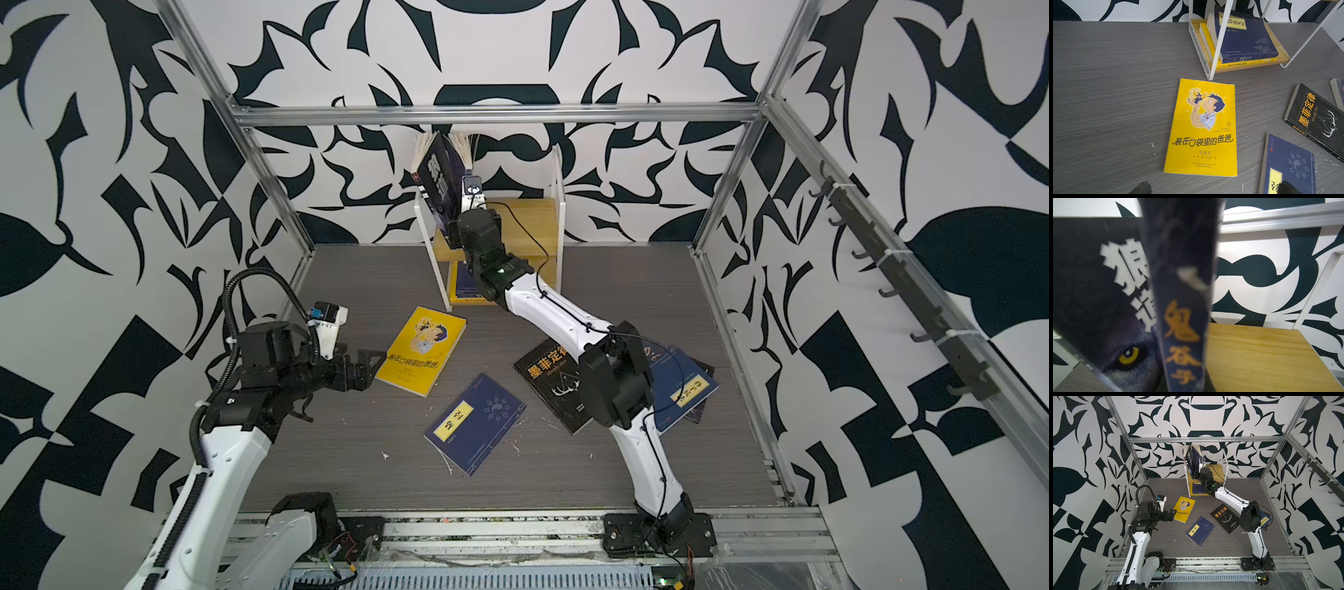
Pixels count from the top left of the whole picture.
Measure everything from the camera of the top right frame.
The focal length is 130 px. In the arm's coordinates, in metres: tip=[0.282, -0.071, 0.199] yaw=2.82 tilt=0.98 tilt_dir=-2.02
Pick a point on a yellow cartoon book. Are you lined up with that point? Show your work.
Yellow cartoon book: at (1201, 127)
Where the gripper would land if lowered straight down: (1194, 192)
Offset right in the picture ≈ 0.009 m
Offset up in the picture ≈ 0.120 m
Picture right, in the arm's axes = (cos(yaw), sin(yaw)) = (cos(2.82), sin(2.82)) = (-0.949, 0.316)
Picture up, in the arm's axes = (-sin(yaw), cos(yaw)) = (-0.316, -0.949)
Move = offset right × picture right + offset up × picture up = 0.009 × (-0.949, 0.316) + 0.120 × (-0.316, -0.949) = (-0.046, -0.111) m
Goal = tip + move = (0.282, -0.071) + (-0.046, -0.111) = (0.236, -0.182) m
Length of the move = √((-0.046)² + (-0.111)²) = 0.120 m
Lined up (within 0.02 m)? 0.120 ≥ 0.02, so no
